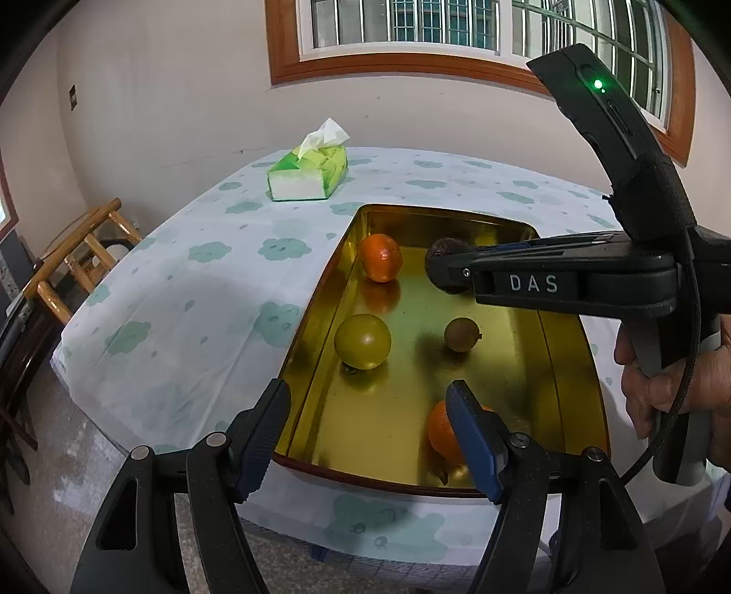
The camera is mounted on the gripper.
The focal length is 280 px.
Question: Need to know the nearer one: the large orange located at 379,254 or the green tissue box. Return JSON.
Answer: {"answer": "large orange"}

Question: How wide is the green tomato where the fingers would close on it in cm? Return JSON.
Answer: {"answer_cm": 3.6}

Question: Does the large orange located at 379,254 stretch wider than 5.9 cm? Return JSON.
Answer: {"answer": false}

Question: The green tissue box located at 313,176 and the large orange located at 379,254: distance in cm? Return JSON.
Answer: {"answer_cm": 22.4}

